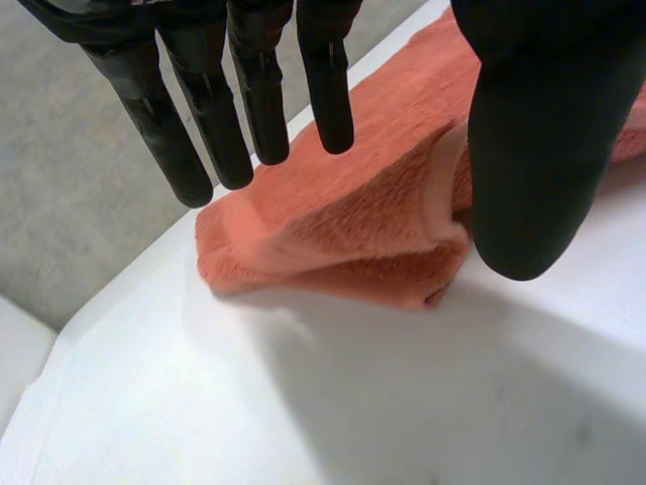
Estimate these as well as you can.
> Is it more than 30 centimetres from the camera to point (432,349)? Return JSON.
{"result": false}
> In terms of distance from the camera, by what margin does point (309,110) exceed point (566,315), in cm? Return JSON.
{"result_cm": 49.2}
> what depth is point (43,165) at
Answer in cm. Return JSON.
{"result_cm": 53.2}
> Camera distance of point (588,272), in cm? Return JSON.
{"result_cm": 12.8}
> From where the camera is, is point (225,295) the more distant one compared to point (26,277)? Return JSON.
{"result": false}
